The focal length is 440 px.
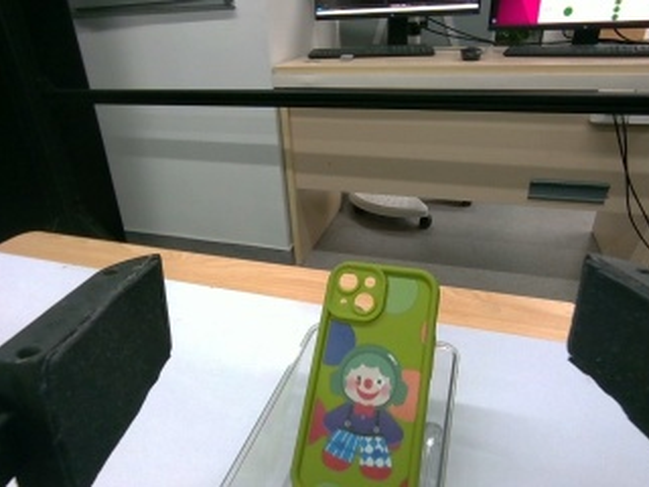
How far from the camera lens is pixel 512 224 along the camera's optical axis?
6.578 feet

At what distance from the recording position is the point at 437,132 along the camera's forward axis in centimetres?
135.3

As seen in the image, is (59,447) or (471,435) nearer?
(59,447)

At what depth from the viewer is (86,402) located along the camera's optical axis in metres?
0.066

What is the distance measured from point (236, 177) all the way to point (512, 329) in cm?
135.7

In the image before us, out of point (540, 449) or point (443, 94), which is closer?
point (540, 449)

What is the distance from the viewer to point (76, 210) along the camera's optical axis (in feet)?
5.131

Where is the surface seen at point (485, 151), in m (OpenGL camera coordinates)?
(0.491, 0.281, -1.331)

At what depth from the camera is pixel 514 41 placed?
1520mm

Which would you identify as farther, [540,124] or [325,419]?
[540,124]

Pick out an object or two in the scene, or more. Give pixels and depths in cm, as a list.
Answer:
- green phone case (368, 390): 27.4 cm

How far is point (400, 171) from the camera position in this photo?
1.454 m

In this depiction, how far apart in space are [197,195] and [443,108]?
1.074 m

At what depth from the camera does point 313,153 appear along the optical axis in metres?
1.528

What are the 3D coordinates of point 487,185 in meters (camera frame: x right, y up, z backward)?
(0.515, 0.183, -1.381)

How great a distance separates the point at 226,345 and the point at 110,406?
344 millimetres

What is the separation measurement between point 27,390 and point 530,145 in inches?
55.70

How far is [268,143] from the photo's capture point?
1538mm
